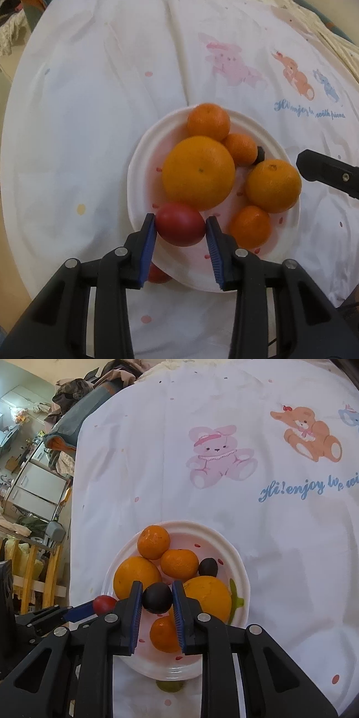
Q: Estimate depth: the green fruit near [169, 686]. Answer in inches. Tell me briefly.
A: Around 5.4 inches.
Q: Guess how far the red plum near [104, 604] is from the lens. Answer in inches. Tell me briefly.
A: Somewhere near 7.0 inches.
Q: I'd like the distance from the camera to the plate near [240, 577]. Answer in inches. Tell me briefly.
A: I'd estimate 6.3 inches.
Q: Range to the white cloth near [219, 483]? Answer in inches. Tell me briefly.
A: That's 8.9 inches.
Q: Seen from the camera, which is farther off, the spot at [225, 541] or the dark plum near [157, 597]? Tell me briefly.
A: Probably the spot at [225, 541].
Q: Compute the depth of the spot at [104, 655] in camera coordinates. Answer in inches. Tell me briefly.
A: Around 1.8 inches.
